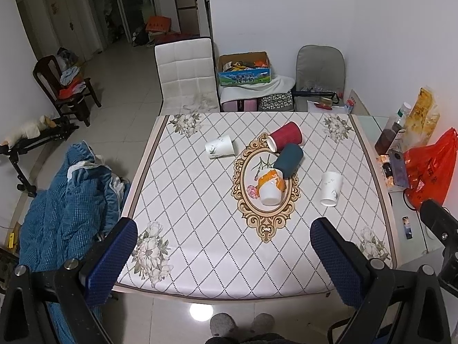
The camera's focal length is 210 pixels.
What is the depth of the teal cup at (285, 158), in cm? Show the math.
Physical size ≈ 7.6 cm
Endpoints: (279, 154), (298, 167)
Size in the image = sqrt((298 - 279)^2 + (167 - 154)^2) = 23 px
Distance = focal length * physical size / size in the image = 210 * 7.6 / 23 = 69.4 cm
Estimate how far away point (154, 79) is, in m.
2.62
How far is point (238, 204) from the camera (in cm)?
63.2
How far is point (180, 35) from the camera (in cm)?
342.0
